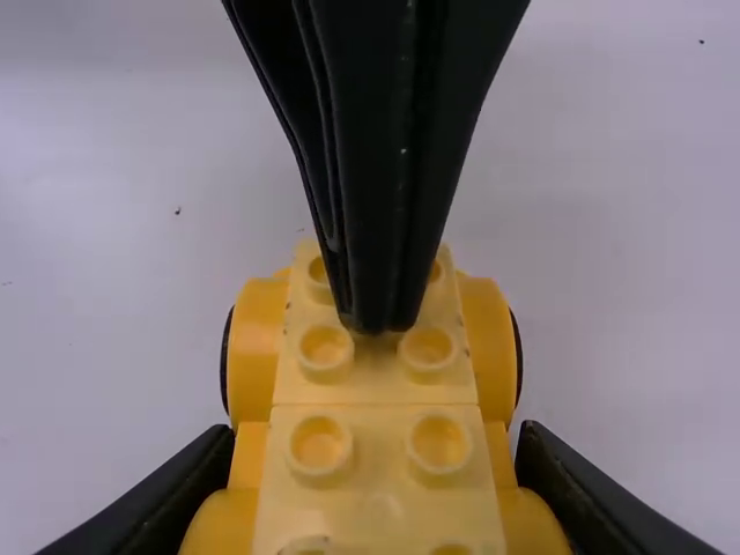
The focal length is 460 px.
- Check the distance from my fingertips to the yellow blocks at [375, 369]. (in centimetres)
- 3.2 cm.
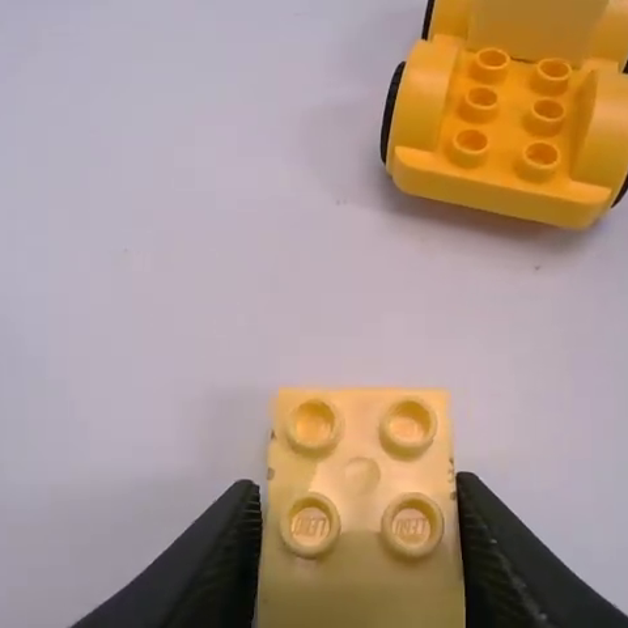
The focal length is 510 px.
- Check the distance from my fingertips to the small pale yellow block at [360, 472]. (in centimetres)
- 1.0 cm.
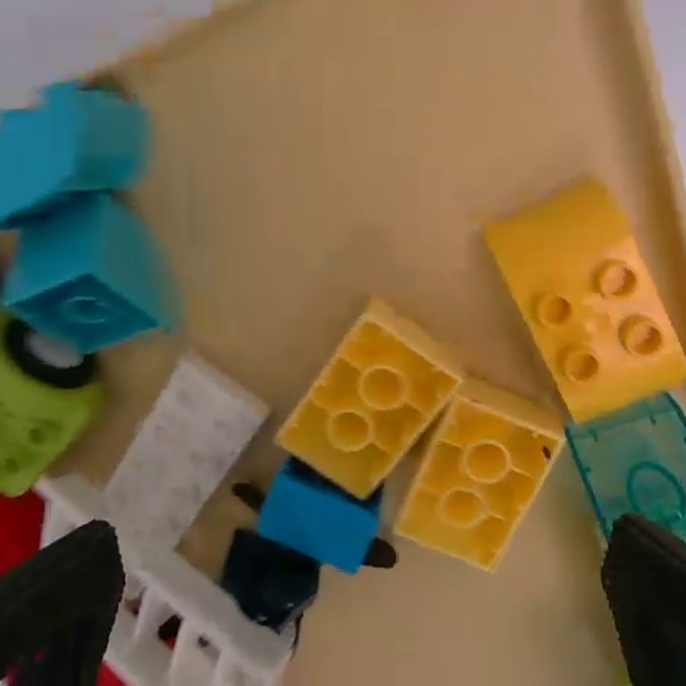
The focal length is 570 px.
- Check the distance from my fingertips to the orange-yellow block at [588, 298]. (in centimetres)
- 8.8 cm.
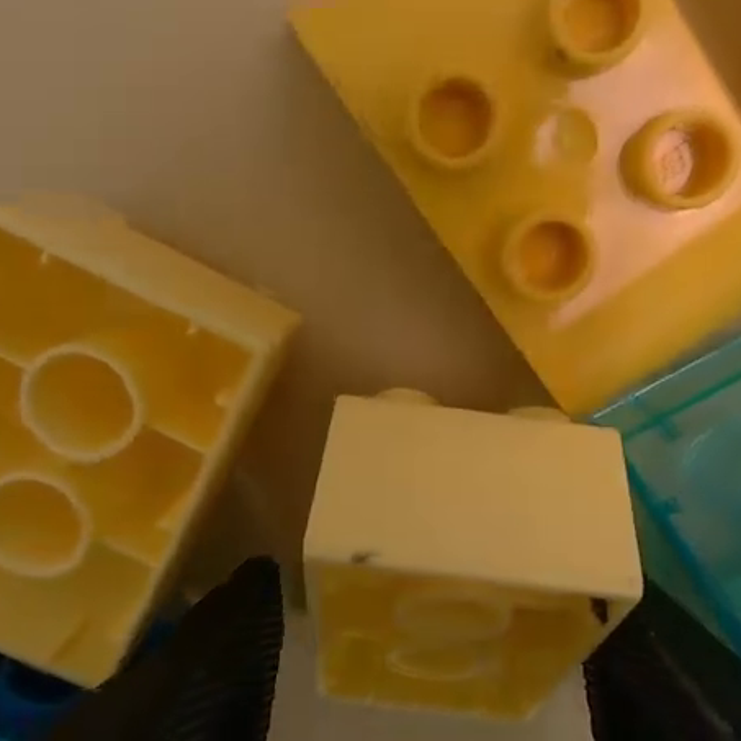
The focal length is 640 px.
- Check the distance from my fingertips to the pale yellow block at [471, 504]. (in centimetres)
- 3.5 cm.
